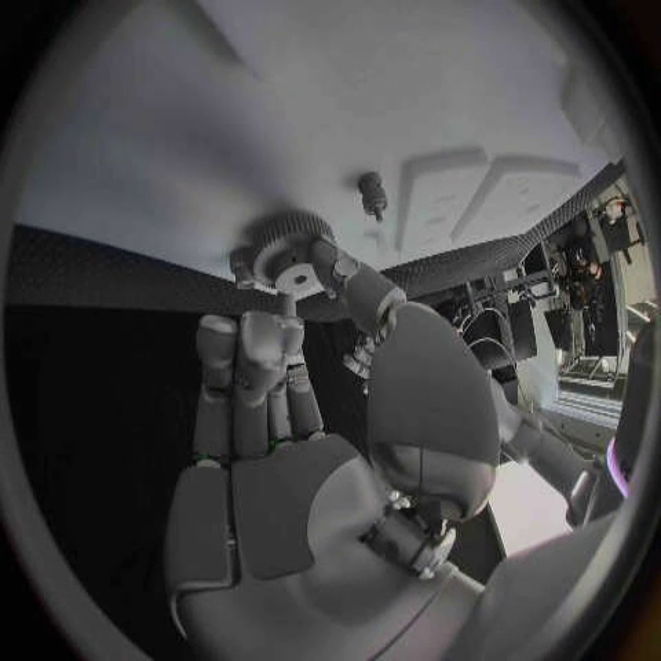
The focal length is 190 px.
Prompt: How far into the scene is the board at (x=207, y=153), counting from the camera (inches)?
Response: Close to 2.0 inches.

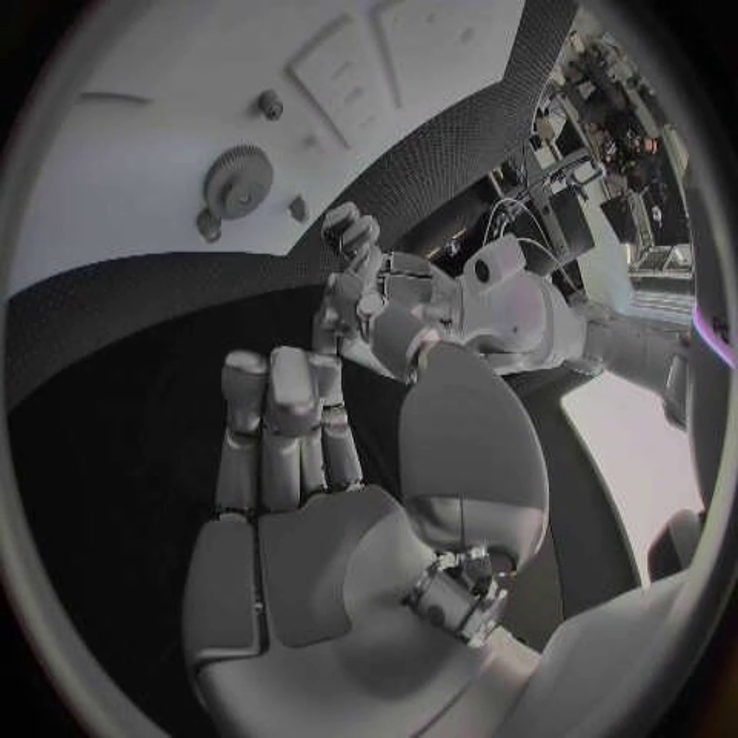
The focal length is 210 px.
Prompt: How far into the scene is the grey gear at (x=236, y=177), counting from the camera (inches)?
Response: Close to 4.5 inches.

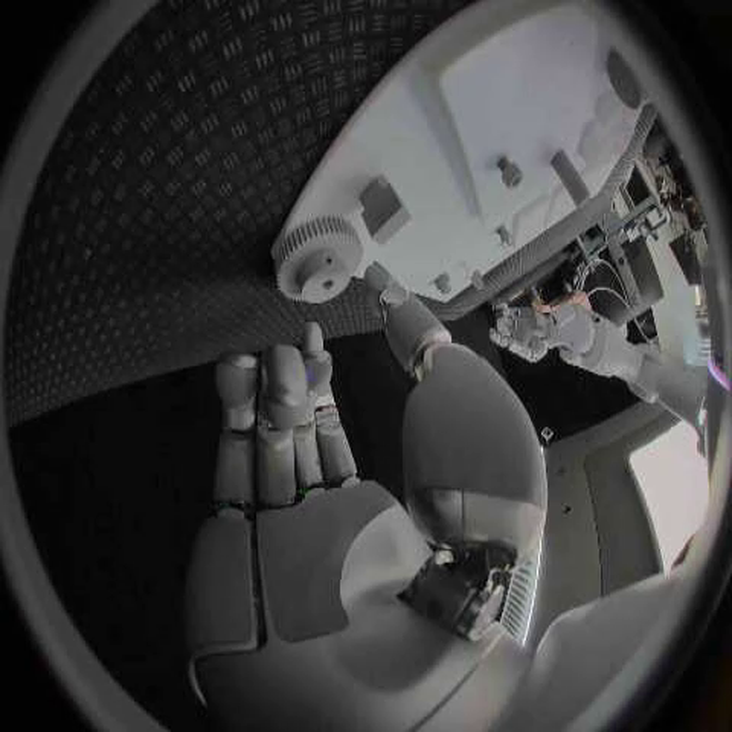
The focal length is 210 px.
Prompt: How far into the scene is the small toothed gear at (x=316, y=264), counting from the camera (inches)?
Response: Close to 4.4 inches.

